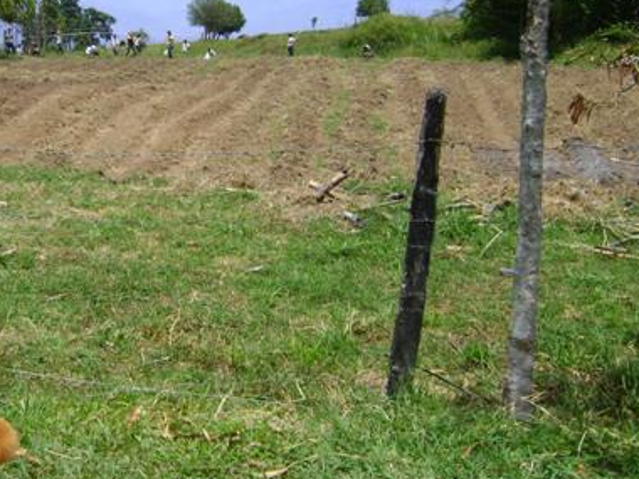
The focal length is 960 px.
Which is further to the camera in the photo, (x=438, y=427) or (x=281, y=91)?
(x=281, y=91)

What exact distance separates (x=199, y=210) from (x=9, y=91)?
10.5 metres

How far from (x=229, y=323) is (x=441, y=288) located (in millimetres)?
1851

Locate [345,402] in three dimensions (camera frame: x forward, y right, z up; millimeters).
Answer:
(4858, 129, -814)

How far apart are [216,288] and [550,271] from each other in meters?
2.80

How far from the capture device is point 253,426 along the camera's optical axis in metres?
4.54

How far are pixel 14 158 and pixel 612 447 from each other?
10.1 meters

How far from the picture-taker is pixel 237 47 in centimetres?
3775

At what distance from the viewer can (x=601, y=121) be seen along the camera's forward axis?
50.5ft

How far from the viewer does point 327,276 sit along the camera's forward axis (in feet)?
24.6

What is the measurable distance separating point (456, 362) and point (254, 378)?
1.27m

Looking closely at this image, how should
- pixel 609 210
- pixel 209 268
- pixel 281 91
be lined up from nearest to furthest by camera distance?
pixel 209 268 < pixel 609 210 < pixel 281 91

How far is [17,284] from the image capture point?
6923 mm

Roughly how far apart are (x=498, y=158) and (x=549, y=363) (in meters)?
7.22

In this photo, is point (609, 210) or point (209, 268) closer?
point (209, 268)

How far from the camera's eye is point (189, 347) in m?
5.86

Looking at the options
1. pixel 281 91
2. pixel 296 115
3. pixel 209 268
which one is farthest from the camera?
pixel 281 91

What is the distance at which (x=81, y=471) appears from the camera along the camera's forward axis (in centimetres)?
407

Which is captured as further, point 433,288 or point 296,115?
point 296,115

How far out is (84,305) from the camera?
21.6 ft

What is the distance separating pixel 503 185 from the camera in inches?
416

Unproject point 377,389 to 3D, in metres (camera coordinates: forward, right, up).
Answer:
(5.22, 0.31, -0.80)

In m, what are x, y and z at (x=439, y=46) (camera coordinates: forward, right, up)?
(27.87, 3.49, 5.61)
